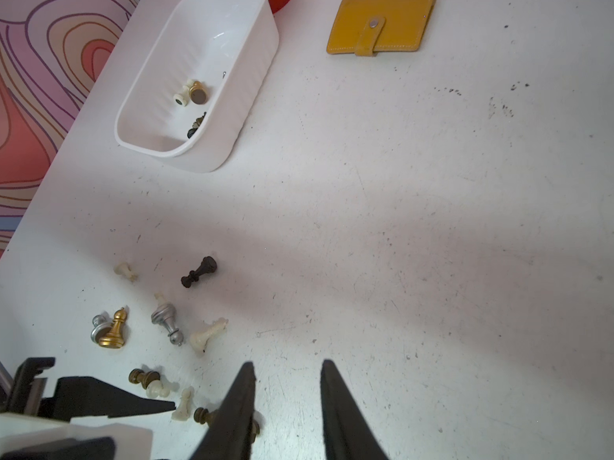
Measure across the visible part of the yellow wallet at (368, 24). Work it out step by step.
Actual size ≈ 10.7 cm
Opposite edges: (332, 28), (429, 18)
Apparent size = √((429 - 332)² + (28 - 18)²) = 98 px
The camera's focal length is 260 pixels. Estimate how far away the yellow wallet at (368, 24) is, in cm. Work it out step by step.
Depth = focal length · actual size / apparent size = 260 · 10.7 / 98 = 28.4 cm
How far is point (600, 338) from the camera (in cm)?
17.0
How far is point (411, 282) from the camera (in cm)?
22.0
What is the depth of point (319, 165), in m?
0.29
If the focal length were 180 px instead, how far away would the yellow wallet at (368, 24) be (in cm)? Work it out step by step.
Depth = focal length · actual size / apparent size = 180 · 10.7 / 98 = 19.7 cm
